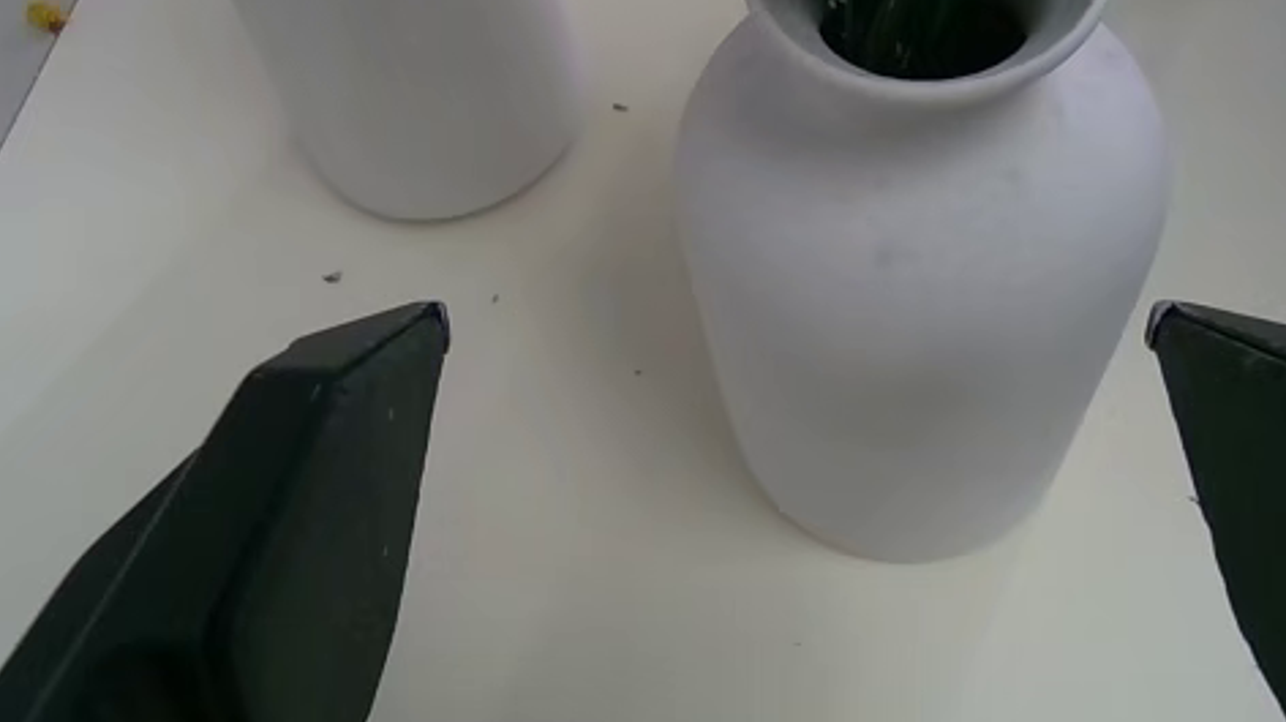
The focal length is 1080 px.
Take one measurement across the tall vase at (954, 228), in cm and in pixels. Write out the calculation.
Actual size ≈ 7.0 cm
Endpoints: (679, 228), (1159, 228)
Size in the image = 1159 − 679 = 480 px
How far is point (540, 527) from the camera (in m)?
0.246
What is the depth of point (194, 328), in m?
0.288
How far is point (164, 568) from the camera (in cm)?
6.3
